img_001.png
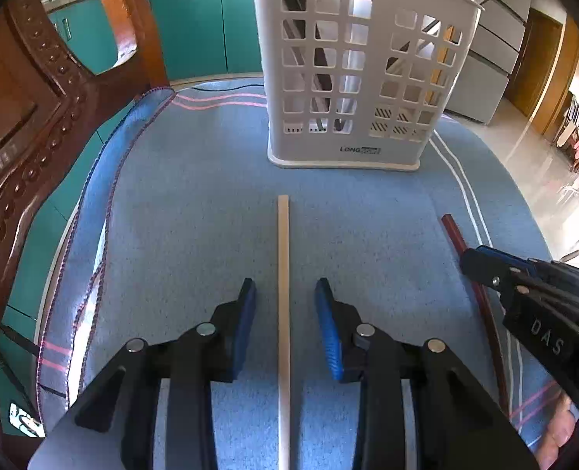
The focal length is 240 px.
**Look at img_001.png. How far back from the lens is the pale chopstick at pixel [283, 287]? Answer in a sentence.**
The pale chopstick at pixel [283, 287] appears at a camera distance of 129 millimeters.

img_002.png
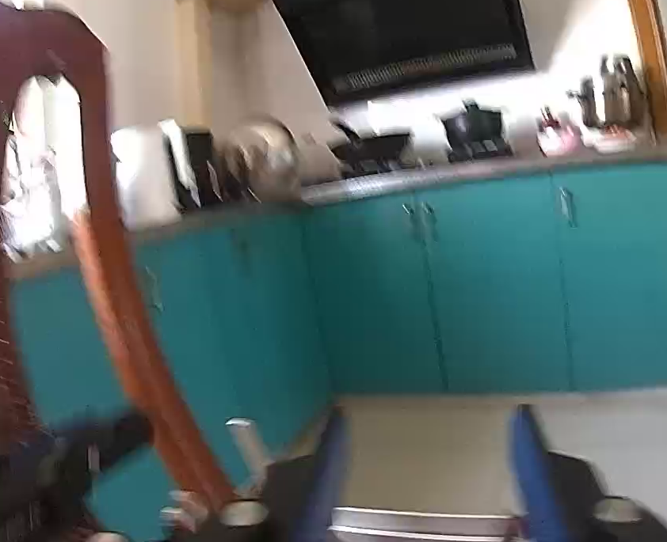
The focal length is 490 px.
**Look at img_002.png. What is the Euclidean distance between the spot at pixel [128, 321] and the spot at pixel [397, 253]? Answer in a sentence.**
The Euclidean distance from the spot at pixel [128, 321] to the spot at pixel [397, 253] measures 1252 millimeters.

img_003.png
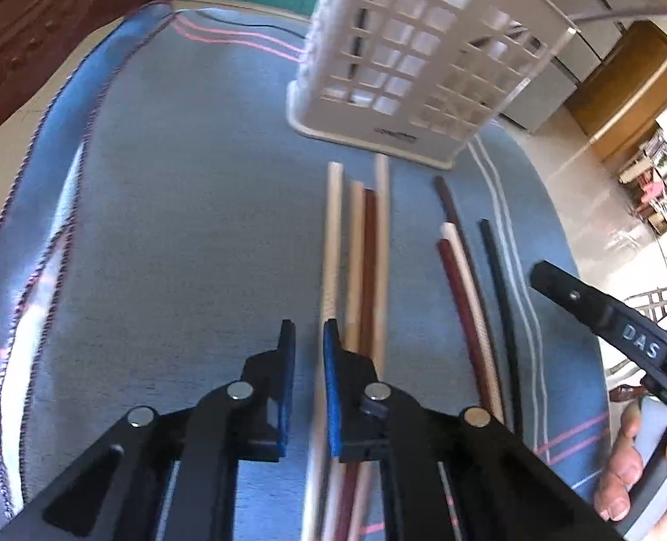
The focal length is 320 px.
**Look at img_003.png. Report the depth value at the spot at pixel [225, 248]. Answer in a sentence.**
The depth of the spot at pixel [225, 248] is 143 millimeters.

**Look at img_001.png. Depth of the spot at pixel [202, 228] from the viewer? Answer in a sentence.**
The spot at pixel [202, 228] is at a depth of 144 millimeters.

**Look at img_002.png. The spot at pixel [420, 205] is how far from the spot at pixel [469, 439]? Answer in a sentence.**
In the real scene, the spot at pixel [469, 439] and the spot at pixel [420, 205] are separated by 731 millimeters, point to point.

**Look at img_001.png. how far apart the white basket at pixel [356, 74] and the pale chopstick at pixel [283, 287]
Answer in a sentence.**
The straight-line distance between the white basket at pixel [356, 74] and the pale chopstick at pixel [283, 287] is 133 millimeters.

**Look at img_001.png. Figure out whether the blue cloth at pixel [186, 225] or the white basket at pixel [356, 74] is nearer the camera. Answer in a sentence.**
Out of the white basket at pixel [356, 74] and the blue cloth at pixel [186, 225], closest to the camera is the white basket.

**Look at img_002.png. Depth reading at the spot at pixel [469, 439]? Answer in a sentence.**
From the lens, the spot at pixel [469, 439] is about 1351 millimeters away.

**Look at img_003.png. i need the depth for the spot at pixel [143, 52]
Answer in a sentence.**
Seen from the camera, the spot at pixel [143, 52] lies at a depth of 146 millimeters.

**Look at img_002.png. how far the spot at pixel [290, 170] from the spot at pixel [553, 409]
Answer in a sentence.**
Measured point to point, the spot at pixel [290, 170] and the spot at pixel [553, 409] are 1231 millimeters apart.

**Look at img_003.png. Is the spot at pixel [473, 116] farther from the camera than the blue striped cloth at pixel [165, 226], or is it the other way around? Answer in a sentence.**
Of the spot at pixel [473, 116] and the blue striped cloth at pixel [165, 226], the more remote from the camera is the spot at pixel [473, 116].

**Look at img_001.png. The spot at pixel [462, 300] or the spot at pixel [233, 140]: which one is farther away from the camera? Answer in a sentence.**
Seen from the camera, of the spot at pixel [462, 300] and the spot at pixel [233, 140] the further one is the spot at pixel [233, 140].

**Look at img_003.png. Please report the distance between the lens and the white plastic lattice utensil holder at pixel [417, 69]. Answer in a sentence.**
The scene depth at the white plastic lattice utensil holder at pixel [417, 69] is 152 millimeters.

